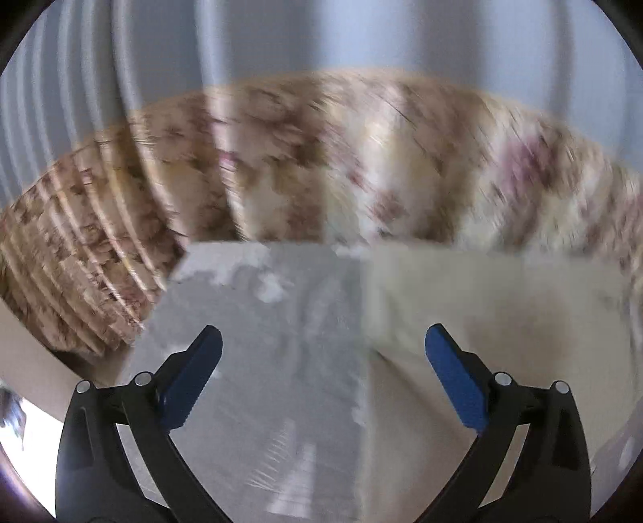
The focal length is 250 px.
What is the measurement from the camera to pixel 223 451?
163mm

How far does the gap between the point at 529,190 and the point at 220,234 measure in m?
0.575

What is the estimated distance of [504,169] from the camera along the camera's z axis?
0.318m

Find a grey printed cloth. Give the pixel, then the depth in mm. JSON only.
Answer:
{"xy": [261, 342], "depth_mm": 256}

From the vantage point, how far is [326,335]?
261 millimetres

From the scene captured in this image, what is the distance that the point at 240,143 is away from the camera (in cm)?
30.1

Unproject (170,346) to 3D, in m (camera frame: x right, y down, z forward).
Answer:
(-0.186, 0.107, 0.249)

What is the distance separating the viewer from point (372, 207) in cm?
35.1

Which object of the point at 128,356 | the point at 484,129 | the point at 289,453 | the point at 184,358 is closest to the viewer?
the point at 184,358

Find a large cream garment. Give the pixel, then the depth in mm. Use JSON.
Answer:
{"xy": [502, 322], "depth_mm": 246}

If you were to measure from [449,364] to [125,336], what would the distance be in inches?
50.06

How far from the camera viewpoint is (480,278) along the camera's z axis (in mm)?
306

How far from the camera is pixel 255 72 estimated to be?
0.254 meters

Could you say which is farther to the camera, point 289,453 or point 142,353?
point 142,353

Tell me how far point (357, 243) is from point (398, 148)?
0.154 m

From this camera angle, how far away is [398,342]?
0.248 meters

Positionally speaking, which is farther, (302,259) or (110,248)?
(110,248)

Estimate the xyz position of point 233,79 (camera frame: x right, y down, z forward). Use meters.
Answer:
(-0.114, -0.229, 0.244)

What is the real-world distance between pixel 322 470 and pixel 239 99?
1.371 feet
